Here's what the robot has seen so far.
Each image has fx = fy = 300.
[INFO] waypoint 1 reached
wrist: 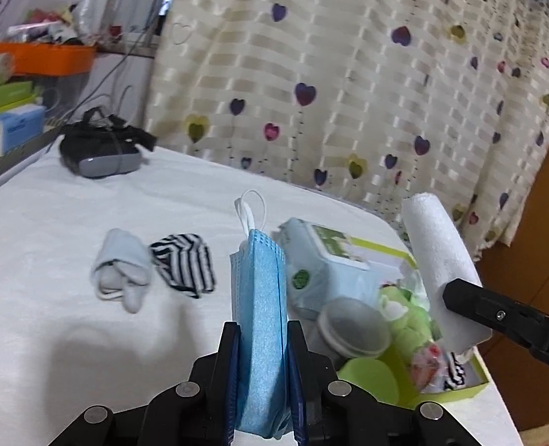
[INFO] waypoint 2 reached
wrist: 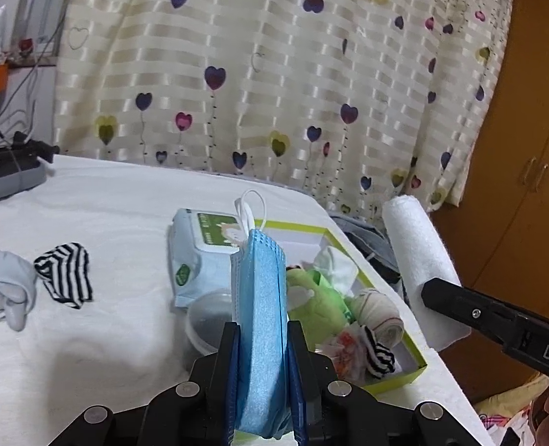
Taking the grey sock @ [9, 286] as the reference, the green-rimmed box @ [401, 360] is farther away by 12.0 centimeters.
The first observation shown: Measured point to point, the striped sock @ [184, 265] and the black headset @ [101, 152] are 25.8 centimeters apart.
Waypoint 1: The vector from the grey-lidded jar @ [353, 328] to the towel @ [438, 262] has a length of 12.2 centimeters.
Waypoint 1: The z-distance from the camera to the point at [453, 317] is 14.7 centimeters.
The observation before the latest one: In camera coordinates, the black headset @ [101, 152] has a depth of 40.8 centimeters.
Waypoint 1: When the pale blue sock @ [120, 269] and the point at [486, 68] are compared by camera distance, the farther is the point at [486, 68].
